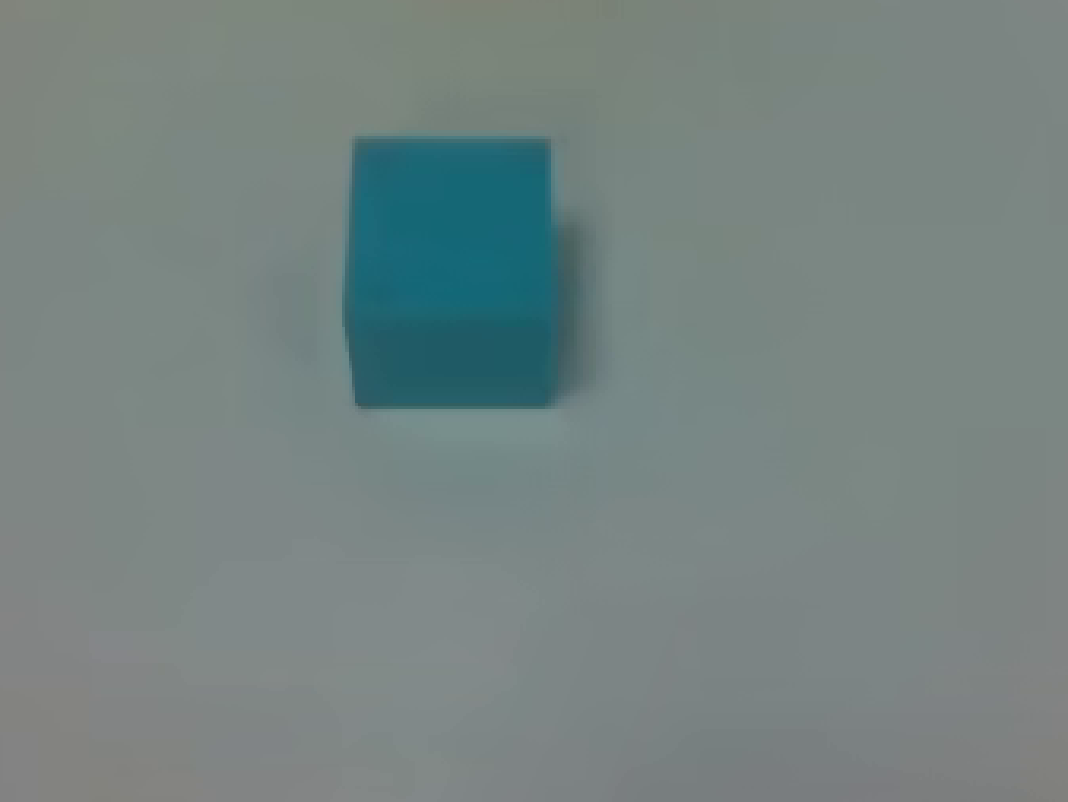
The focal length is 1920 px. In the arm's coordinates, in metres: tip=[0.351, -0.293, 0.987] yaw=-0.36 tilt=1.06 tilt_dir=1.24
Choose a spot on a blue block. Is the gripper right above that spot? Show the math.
Blue block: pixel (451, 274)
Going straight down, the gripper lands: below the picture
Gap right in the picture ≈ -0.013 m
Gap up in the picture ≈ 0.165 m
Picture right, in the arm's axes = (cos(yaw), sin(yaw)) = (cos(-0.36), sin(-0.36)) = (0.936, -0.352)
Picture up, in the arm's axes = (-sin(yaw), cos(yaw)) = (0.352, 0.936)
Move = gap right × picture right + gap up × picture up = -0.013 × (0.936, -0.352) + 0.165 × (0.352, 0.936) = (0.046, 0.159) m
Goal = tip + move = (0.351, -0.293) + (0.046, 0.159) = (0.397, -0.134) m
Length of the move = √(0.046² + 0.159²) = 0.166 m
Lined up (within 0.02 m)? 0.166 ≥ 0.02, so no
